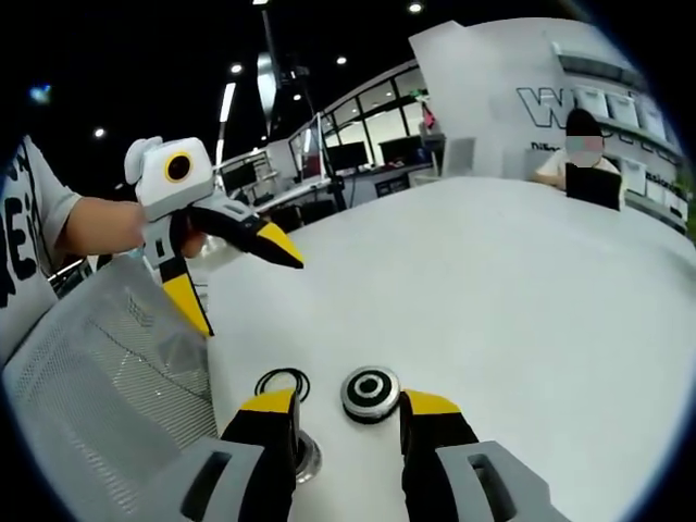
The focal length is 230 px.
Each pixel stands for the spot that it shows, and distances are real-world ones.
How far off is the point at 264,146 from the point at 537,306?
5.60 meters

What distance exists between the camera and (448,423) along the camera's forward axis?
0.06 meters

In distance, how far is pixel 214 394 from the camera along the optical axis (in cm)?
18.0

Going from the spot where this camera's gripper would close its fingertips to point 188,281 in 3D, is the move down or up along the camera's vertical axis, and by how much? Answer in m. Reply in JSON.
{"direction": "up", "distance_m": 0.059}

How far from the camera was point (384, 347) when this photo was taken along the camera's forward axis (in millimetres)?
198

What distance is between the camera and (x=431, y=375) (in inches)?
6.23

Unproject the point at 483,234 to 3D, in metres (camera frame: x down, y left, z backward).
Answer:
(-0.074, -0.235, -0.353)

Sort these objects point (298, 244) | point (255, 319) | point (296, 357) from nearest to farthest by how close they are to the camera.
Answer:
1. point (296, 357)
2. point (255, 319)
3. point (298, 244)

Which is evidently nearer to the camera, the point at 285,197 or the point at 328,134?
the point at 285,197

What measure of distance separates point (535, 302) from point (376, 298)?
184 mm

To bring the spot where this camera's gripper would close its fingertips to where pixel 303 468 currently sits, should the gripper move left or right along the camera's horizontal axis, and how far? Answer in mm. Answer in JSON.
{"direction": "left", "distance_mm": 31}

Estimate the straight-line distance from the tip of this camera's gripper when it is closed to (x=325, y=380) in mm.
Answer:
64

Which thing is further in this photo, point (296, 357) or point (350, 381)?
point (296, 357)

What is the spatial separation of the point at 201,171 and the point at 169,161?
0.04m

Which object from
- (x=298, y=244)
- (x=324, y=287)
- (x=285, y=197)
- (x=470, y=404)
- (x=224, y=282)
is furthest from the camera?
(x=285, y=197)

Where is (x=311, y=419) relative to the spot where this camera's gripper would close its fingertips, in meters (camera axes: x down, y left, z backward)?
(0.045, 0.033, -0.022)

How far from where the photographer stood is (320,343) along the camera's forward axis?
22.2cm

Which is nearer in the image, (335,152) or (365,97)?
(335,152)

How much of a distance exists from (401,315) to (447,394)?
0.333ft

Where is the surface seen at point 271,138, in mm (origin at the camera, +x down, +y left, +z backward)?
(-3091, 1765, -4276)

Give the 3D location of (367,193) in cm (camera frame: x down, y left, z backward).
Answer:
(-78.2, -15.8, -205.6)

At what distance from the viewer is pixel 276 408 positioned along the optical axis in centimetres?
8.2

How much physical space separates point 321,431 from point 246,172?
12.473 ft

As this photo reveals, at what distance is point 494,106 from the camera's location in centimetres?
142.1

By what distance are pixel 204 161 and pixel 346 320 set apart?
216mm

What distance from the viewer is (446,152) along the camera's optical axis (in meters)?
1.38

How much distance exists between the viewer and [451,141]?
132.3cm
